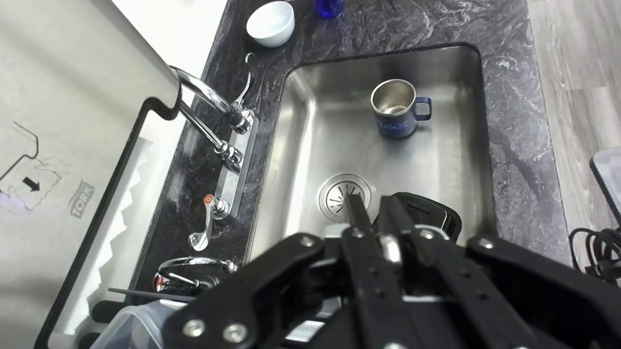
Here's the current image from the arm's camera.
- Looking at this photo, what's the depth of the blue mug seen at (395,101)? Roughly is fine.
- 0.82m
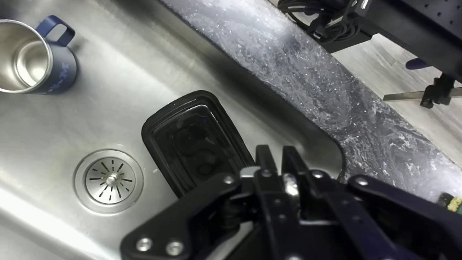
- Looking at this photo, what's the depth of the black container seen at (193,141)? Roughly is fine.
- 0.46m
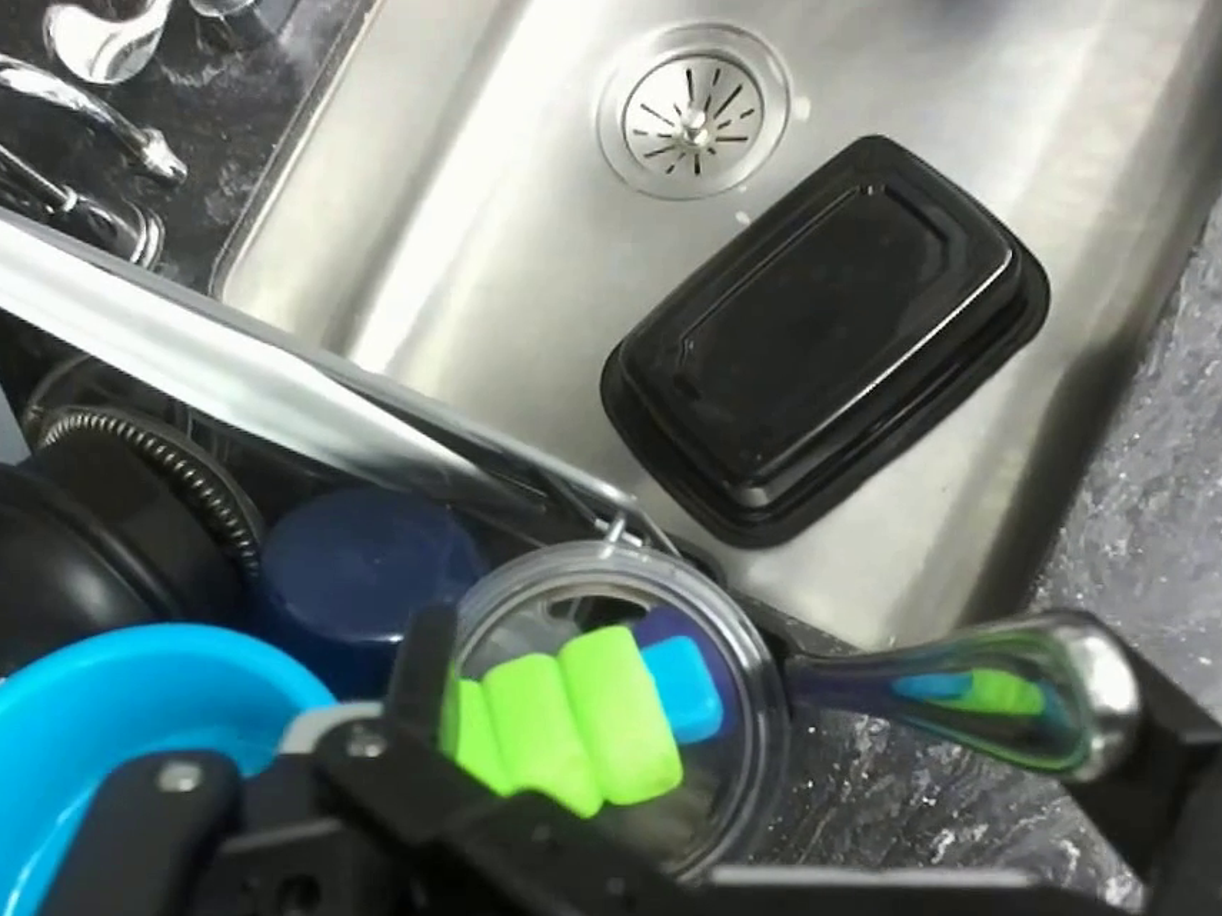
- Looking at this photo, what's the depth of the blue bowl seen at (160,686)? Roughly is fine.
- 0.24m
